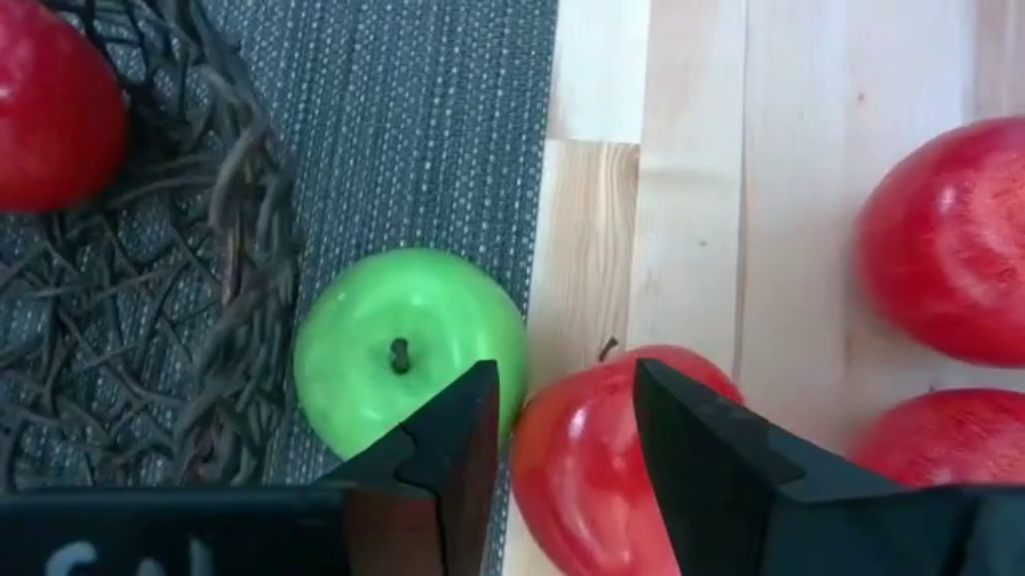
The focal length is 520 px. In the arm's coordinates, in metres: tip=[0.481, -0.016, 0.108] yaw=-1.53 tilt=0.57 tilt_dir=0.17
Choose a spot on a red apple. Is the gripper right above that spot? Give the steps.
Red apple: pixel (582, 485)
Spot straight below the gripper: (564, 391)
Gap right in the picture: about 0.005 m
Gap up in the picture: about -0.027 m
Picture right, in the arm's axes = (cos(yaw), sin(yaw)) = (cos(-1.53), sin(-1.53)) = (0.041, -0.999)
Picture up, in the arm's axes = (-sin(yaw), cos(yaw)) = (0.999, 0.041)
Move = gap right * picture right + gap up * picture up = 0.005 * (0.041, -0.999) + (-0.027) * (0.999, 0.041) = (-0.027, -0.006) m
Target = tip + move = (0.481, -0.016) + (-0.027, -0.006) = (0.454, -0.022) m
Length of the move = sqrt((-0.027)^2 + (-0.006)^2) = 0.028 m
Lined up (within 0.02 m)? 0.028 >= 0.02, so no
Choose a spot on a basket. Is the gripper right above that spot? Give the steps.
Basket: pixel (148, 277)
Spot straight below the gripper: (564, 391)
Gap right in the picture: about -0.190 m
Gap up in the picture: about 0.053 m
Picture right, in the arm's axes = (cos(yaw), sin(yaw)) = (cos(-1.53), sin(-1.53)) = (0.041, -0.999)
Picture up, in the arm's axes = (-sin(yaw), cos(yaw)) = (0.999, 0.041)
Move = gap right * picture right + gap up * picture up = -0.190 * (0.041, -0.999) + 0.053 * (0.999, 0.041) = (0.045, 0.192) m
Target = tip + move = (0.481, -0.016) + (0.045, 0.192) = (0.526, 0.176) m
Length of the move = sqrt(0.045^2 + 0.192^2) = 0.197 m
Lined up (within 0.02 m)? 0.197 >= 0.02, so no
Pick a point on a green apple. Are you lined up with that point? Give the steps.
Green apple: pixel (414, 317)
Spot straight below the gripper: (564, 391)
Gap right in the picture: about -0.046 m
Gap up in the picture: about 0.022 m
Picture right, in the arm's axes = (cos(yaw), sin(yaw)) = (cos(-1.53), sin(-1.53)) = (0.041, -0.999)
Picture up, in the arm's axes = (-sin(yaw), cos(yaw)) = (0.999, 0.041)
Move = gap right * picture right + gap up * picture up = -0.046 * (0.041, -0.999) + 0.022 * (0.999, 0.041) = (0.020, 0.047) m
Target = tip + move = (0.481, -0.016) + (0.020, 0.047) = (0.501, 0.031) m
Length of the move = sqrt(0.020^2 + 0.047^2) = 0.051 m
Lined up (within 0.02 m)? 0.051 >= 0.02, so no
